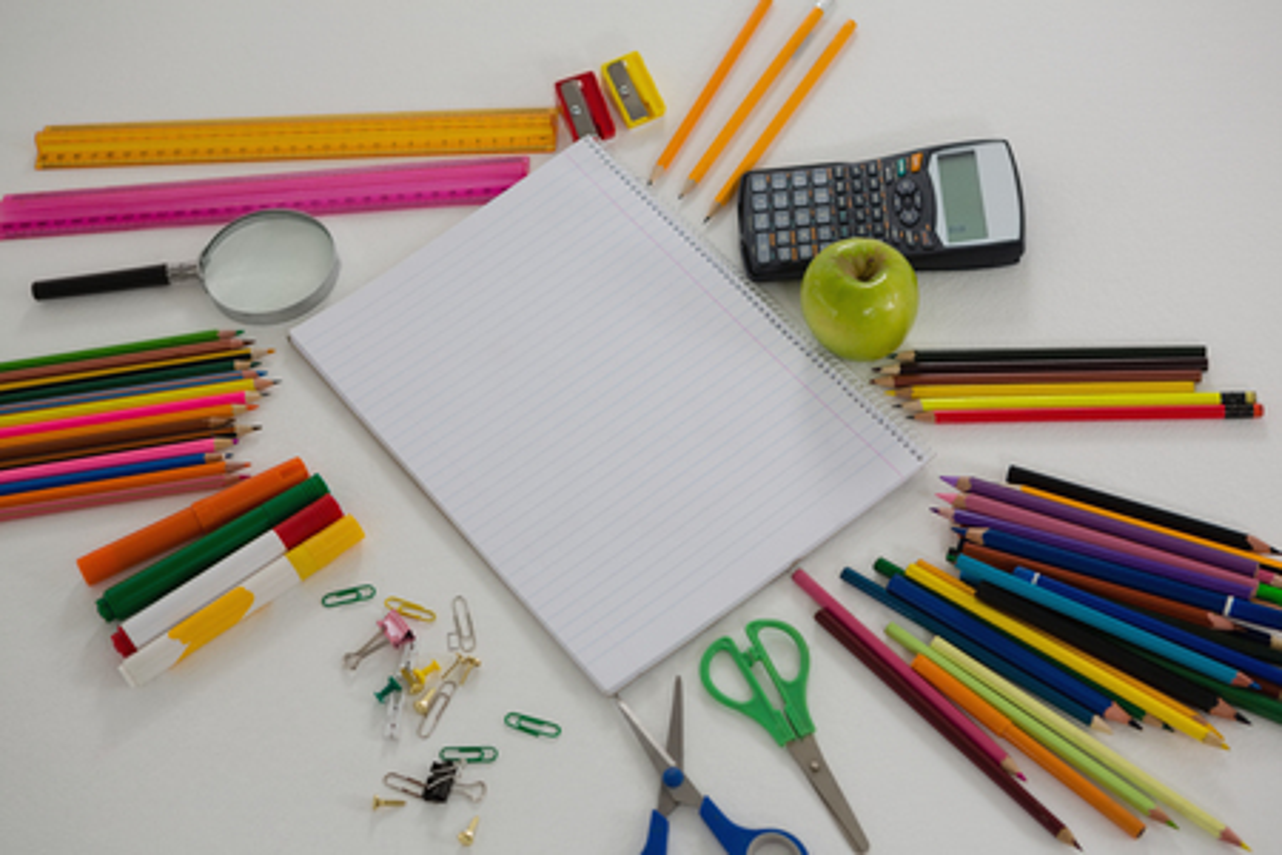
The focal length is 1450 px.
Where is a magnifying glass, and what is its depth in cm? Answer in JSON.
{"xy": [237, 269], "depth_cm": 81.5}
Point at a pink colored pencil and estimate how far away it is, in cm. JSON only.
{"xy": [1081, 534], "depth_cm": 71.8}
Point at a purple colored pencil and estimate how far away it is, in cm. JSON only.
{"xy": [1101, 554], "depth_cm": 71.3}
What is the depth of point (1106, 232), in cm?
81.8
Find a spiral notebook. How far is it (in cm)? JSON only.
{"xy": [605, 411], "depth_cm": 77.1}
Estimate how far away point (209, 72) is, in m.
0.898
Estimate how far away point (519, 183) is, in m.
0.839
